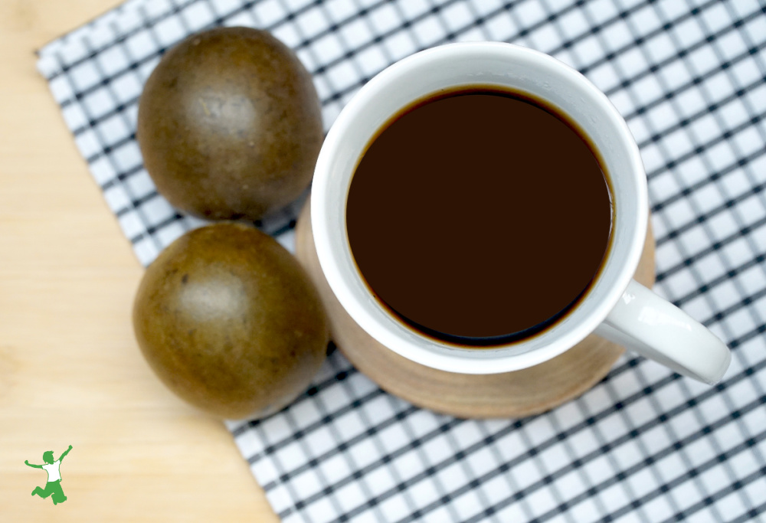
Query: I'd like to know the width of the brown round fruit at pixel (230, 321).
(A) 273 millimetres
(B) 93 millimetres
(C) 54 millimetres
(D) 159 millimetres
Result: (C)
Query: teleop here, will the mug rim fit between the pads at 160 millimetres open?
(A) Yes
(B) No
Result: (A)
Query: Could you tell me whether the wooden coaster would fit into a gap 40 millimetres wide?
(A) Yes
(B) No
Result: (B)
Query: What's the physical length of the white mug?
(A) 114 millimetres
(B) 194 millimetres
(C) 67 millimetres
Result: (A)
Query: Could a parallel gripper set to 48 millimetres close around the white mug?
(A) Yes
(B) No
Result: (B)
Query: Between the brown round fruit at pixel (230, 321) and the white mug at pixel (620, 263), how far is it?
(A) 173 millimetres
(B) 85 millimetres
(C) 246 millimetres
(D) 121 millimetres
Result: (D)
